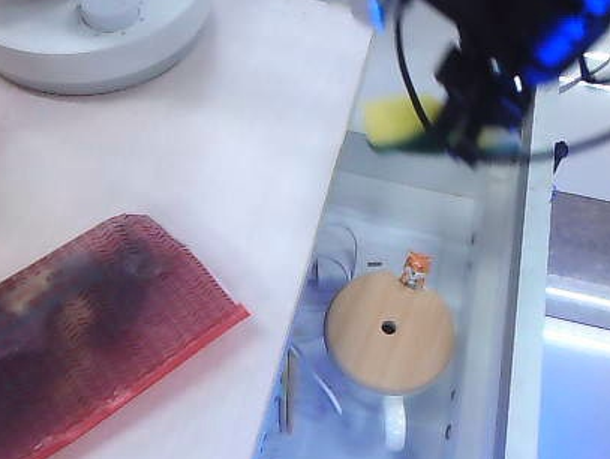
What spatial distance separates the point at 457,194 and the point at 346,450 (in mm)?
293

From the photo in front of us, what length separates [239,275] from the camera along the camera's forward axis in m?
0.462

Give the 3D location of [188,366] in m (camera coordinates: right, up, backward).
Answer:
(-0.072, -0.085, -0.425)

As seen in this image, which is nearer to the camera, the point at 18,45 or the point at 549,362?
the point at 18,45

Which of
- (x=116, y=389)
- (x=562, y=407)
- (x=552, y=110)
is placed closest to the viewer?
(x=116, y=389)

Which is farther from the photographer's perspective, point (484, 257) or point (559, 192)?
point (559, 192)

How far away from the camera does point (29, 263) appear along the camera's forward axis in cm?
46.5

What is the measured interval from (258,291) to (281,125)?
0.486 ft

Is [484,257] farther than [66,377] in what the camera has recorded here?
Yes

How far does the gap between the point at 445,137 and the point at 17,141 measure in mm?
318

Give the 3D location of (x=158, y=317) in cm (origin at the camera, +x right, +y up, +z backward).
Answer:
(-8.9, -5.3, -41.7)

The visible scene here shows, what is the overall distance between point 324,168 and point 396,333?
142 mm

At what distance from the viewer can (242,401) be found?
1.358 ft

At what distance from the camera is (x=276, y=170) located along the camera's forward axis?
20.14 inches

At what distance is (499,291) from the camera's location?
544 mm

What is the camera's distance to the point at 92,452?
0.397 meters

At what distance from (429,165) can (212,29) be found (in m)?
0.249

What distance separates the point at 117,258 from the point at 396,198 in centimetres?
34.8

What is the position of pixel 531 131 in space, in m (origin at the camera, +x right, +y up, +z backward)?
(0.193, 0.084, -0.573)

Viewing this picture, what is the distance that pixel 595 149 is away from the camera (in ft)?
4.992

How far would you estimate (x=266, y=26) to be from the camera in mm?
597

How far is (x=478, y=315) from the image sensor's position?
56.3cm

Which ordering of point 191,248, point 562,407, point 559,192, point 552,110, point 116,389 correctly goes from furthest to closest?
point 559,192
point 562,407
point 552,110
point 191,248
point 116,389
